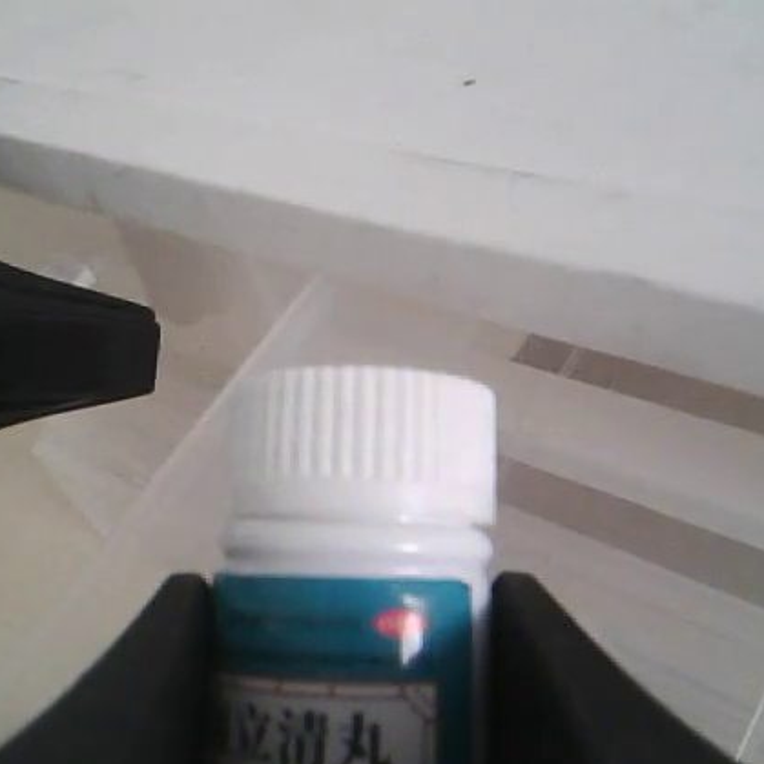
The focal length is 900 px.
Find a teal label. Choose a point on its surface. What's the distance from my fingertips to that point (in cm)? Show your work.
Where the fingertips would meet: at (352, 639), depth ≈ 12.0 cm
Teal label: at (341, 733), depth ≈ 9.5 cm
Ahead = object depth - fingertip depth = 9.5 - 12.0 = -2.5 cm
Right of the fingertips ≈ -0.1 cm
Down from the fingertips ≈ 0.3 cm
Straight-line distance = √(ahead² + right² + down²) = √((-2.5)² + (-0.1)² + 0.3²) = 2.5 cm
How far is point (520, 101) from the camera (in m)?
0.17
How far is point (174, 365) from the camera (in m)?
0.29
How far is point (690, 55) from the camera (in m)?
0.17
